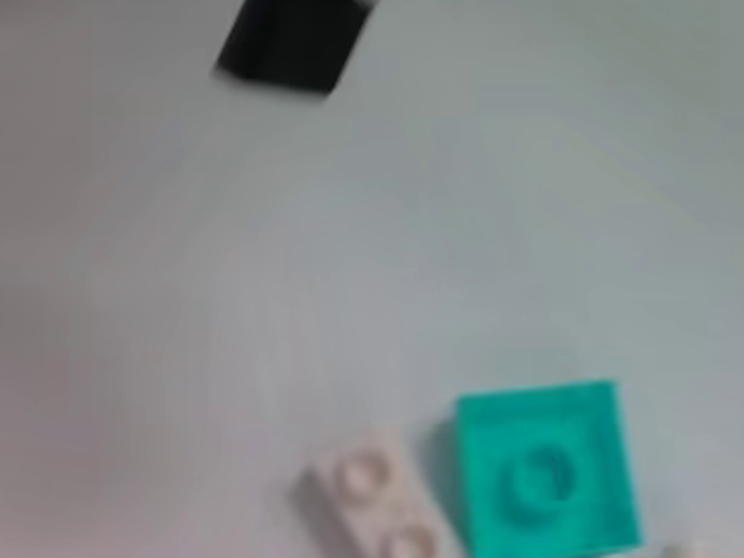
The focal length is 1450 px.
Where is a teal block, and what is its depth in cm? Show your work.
Pixel: (541, 475)
Edge pixels: (455, 486), (633, 467)
Apparent size = √((633 − 455)² + (486 − 467)²) = 179 px
Actual size ≈ 3.4 cm
Distance = focal length × actual size / apparent size = 1450 × 3.4 / 179 = 27.5 cm
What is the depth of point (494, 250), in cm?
29.9
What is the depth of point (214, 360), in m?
0.28
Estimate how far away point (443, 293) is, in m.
0.29
